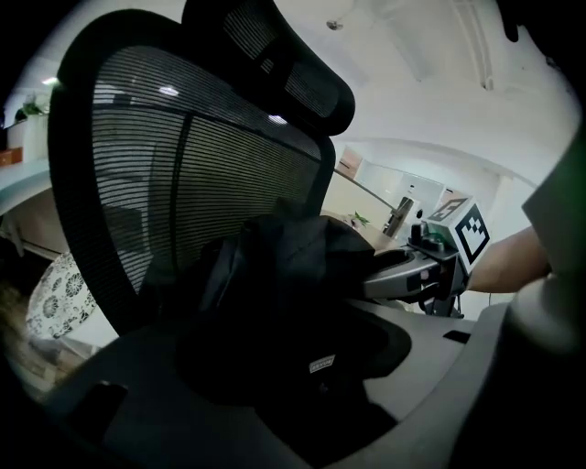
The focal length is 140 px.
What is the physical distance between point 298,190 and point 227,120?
219 mm

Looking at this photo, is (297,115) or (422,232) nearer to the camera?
(422,232)

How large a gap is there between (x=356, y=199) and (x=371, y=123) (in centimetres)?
248.0

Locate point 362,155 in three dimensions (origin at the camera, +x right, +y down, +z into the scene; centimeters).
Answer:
(211.7, -240.7, 366.4)

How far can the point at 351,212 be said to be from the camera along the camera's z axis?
1038 mm

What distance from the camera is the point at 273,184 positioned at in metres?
0.273

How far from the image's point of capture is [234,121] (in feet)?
0.553

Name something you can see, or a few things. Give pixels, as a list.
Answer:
- black bag (284, 275)

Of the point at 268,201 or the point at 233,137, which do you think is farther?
the point at 268,201

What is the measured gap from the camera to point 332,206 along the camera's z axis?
36.89 inches

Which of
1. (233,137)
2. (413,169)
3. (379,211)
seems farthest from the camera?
(413,169)

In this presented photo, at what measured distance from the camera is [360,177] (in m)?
4.156

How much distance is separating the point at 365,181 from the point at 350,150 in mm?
1120

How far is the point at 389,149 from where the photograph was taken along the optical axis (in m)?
2.568

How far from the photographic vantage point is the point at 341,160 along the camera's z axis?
377.4cm

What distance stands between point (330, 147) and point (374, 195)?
946 millimetres

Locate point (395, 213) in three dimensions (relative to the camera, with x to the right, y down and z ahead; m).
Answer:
(1.355, -0.260, 1.589)

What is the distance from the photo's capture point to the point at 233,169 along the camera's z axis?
0.201 m
